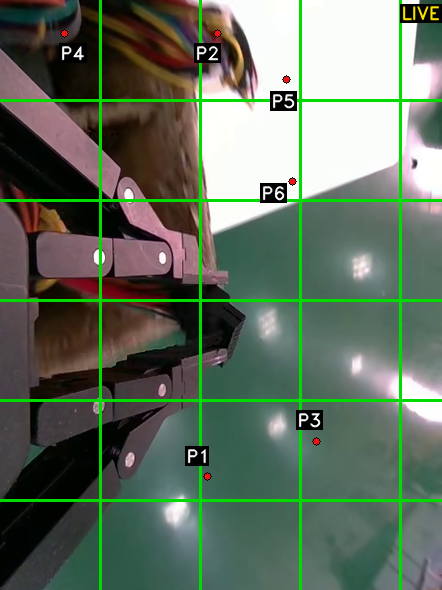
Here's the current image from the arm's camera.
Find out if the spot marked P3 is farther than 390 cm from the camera no
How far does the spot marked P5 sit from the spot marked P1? Close to 178.8 cm.
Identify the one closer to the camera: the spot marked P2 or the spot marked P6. The spot marked P2 is in front.
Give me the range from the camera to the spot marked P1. Looks like 191.7 cm.
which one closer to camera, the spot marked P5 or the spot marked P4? The spot marked P4 is nearer the lens.
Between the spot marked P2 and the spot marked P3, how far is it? roughly 257.5 cm
